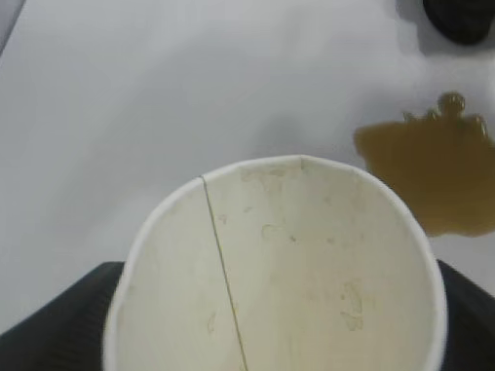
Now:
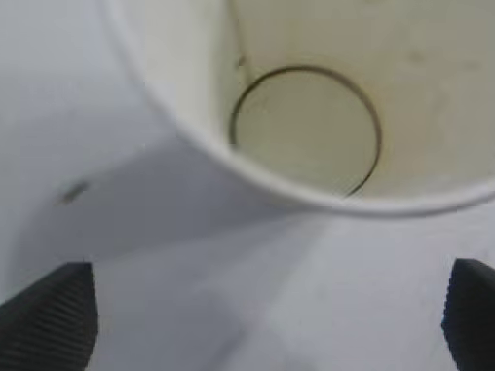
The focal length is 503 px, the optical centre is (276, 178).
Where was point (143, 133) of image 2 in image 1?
out of view
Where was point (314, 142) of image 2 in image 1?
out of view
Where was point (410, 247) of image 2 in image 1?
out of view
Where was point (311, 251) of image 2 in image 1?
out of view
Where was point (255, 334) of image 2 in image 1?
out of view
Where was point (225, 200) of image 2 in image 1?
out of view
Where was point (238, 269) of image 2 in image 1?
out of view
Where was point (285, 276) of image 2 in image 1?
out of view
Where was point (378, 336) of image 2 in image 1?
out of view
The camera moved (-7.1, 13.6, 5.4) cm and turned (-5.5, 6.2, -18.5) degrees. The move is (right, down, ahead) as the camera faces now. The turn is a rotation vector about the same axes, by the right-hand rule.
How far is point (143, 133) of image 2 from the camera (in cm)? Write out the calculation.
Same point in image 1: out of view, so can't triangulate
Depth by eye ≈ 23.0 cm
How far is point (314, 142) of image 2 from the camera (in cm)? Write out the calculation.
Same point in image 1: out of view, so can't triangulate
Depth by eye ≈ 23.2 cm
